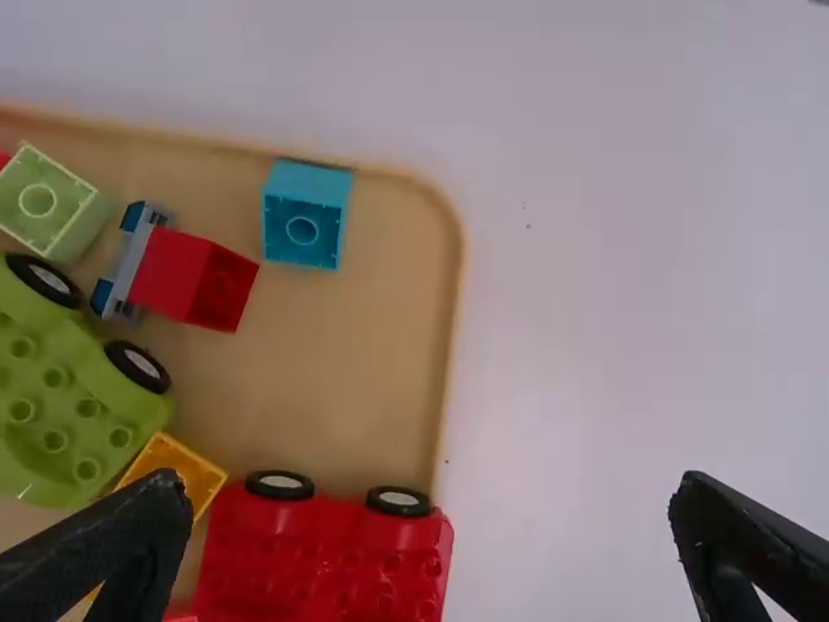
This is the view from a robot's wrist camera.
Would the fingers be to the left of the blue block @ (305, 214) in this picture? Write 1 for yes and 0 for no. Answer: 0
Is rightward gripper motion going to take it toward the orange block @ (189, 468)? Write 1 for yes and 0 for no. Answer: 0
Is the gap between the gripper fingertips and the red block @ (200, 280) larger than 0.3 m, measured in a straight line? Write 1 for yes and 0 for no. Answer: 0
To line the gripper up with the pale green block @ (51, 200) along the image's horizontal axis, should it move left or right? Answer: left
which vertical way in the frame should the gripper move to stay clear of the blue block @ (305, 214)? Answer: down
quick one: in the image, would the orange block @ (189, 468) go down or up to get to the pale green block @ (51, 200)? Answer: up
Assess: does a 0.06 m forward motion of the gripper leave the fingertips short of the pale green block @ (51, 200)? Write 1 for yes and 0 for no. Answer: 1
